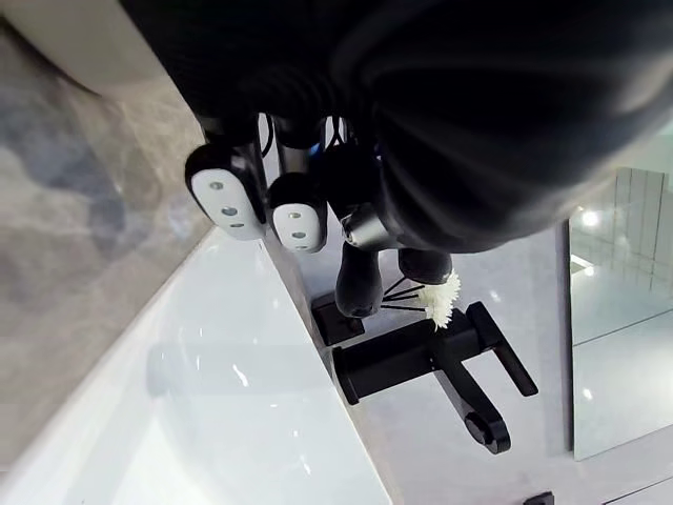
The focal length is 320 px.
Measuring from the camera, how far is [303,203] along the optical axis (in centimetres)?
8.9

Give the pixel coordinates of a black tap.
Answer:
[421, 358]

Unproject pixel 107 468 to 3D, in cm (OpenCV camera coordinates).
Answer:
(-11.6, 9.9, 15.6)

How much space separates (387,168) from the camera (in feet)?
0.232

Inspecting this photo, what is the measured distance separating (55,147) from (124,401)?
0.434 feet

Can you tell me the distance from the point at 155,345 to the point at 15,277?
9.8 centimetres

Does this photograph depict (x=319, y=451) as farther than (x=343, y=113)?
Yes

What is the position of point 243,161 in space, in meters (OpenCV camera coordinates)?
(-0.027, -0.028, 0.086)

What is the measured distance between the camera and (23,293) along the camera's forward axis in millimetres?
99

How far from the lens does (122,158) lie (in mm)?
137

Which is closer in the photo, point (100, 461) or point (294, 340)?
point (100, 461)

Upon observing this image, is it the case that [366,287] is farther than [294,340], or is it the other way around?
[294,340]

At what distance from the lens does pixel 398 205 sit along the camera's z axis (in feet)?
0.252

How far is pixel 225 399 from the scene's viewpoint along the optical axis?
0.716 feet

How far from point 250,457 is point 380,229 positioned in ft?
0.738

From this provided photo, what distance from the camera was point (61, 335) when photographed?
11.3cm

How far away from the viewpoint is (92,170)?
12.3cm

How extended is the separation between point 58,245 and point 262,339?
0.422 ft
